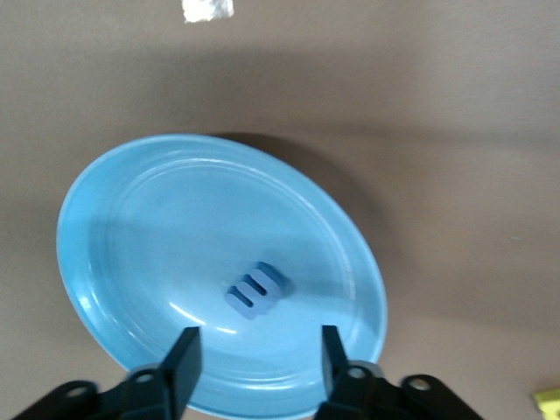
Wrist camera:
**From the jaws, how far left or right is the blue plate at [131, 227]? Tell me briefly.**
It's 0.083 m to the left.

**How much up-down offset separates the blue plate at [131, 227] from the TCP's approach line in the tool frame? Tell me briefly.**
Nudge it 0.049 m up.

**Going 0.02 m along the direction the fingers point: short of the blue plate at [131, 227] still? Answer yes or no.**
Yes.

